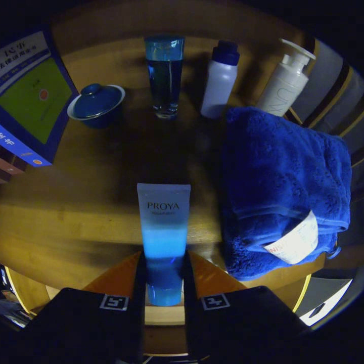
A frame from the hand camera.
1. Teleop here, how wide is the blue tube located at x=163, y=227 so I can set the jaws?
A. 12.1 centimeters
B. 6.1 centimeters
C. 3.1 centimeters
C.
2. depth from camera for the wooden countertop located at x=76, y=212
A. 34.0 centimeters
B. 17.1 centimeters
B.
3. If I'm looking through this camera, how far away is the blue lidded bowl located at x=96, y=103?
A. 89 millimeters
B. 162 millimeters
B.
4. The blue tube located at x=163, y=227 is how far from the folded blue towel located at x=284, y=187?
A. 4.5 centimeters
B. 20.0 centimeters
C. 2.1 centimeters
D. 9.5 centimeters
D.
